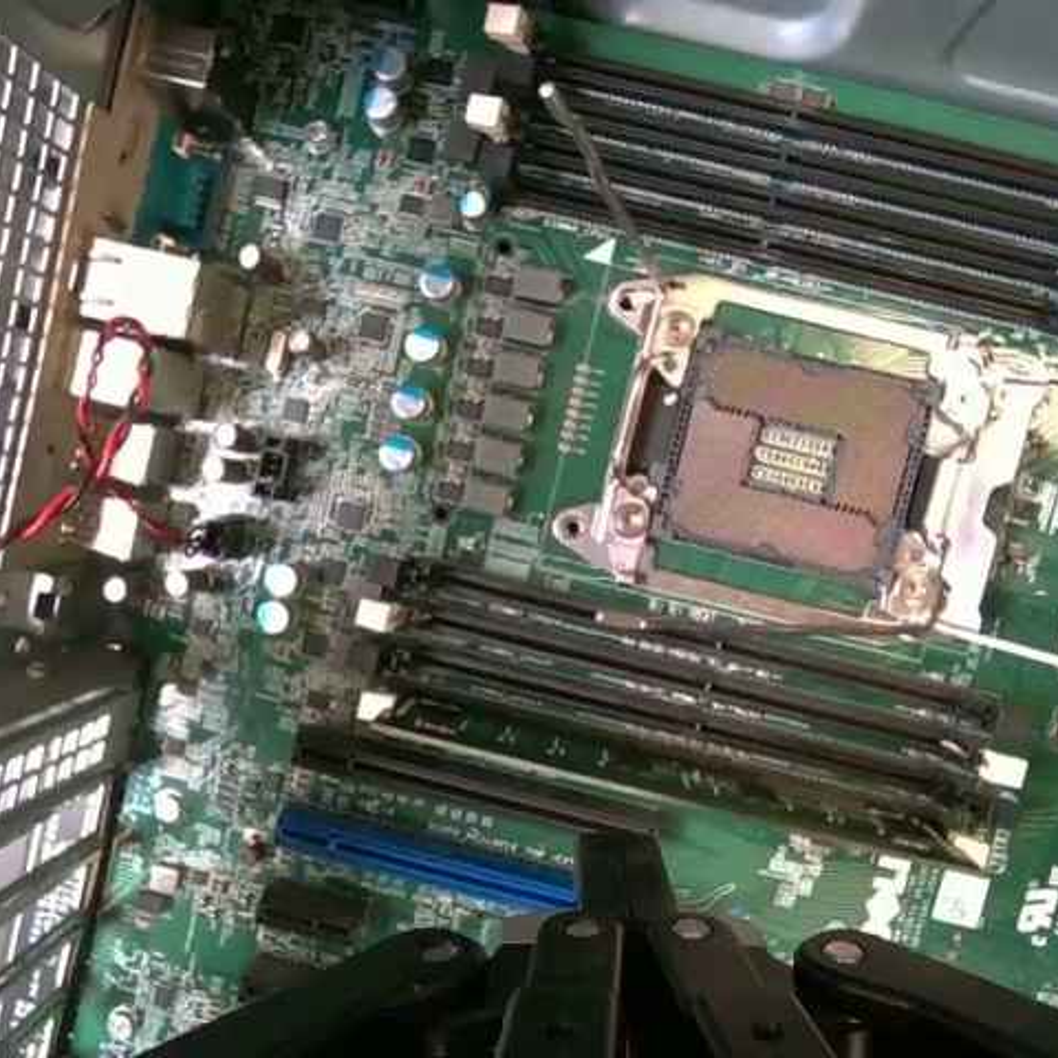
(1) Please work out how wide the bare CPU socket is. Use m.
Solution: Approximately 0.058 m.
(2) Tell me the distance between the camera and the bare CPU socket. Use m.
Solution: Approximately 0.210 m.
